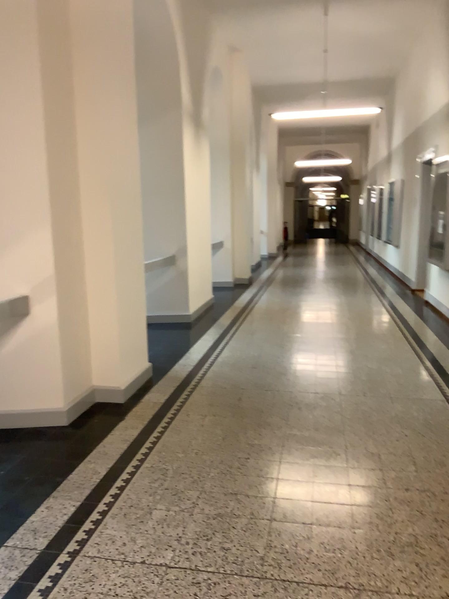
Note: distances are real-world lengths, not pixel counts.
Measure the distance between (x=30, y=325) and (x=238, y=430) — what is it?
5.38 feet

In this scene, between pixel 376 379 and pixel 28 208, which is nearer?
pixel 28 208

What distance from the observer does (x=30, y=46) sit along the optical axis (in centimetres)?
328

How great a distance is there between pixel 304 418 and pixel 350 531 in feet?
4.29

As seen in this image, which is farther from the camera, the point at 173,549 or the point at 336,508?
the point at 336,508

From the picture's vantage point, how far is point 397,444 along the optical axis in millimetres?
3254

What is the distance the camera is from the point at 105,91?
373cm

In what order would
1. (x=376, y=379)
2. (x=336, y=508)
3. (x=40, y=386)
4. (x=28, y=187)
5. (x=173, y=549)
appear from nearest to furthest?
(x=173, y=549) < (x=336, y=508) < (x=28, y=187) < (x=40, y=386) < (x=376, y=379)

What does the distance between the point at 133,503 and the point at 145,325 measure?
2.24m

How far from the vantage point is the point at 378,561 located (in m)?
2.18

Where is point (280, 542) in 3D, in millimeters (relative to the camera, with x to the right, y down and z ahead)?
(254, 1126, 2299)

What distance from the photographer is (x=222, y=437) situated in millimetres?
3383

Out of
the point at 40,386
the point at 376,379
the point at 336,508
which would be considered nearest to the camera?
the point at 336,508

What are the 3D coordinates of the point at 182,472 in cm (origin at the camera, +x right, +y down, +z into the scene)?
(-25, 103, 293)

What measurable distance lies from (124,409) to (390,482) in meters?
2.06

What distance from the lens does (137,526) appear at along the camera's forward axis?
2.43m

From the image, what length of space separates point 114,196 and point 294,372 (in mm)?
2254

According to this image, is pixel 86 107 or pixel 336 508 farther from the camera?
pixel 86 107

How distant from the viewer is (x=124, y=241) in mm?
4133

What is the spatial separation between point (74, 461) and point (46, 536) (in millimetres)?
773

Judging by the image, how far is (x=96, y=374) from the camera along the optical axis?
13.2ft

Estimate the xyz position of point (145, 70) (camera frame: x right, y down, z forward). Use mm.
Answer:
(-794, -2245, 4938)

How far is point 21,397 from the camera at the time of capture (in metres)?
3.59
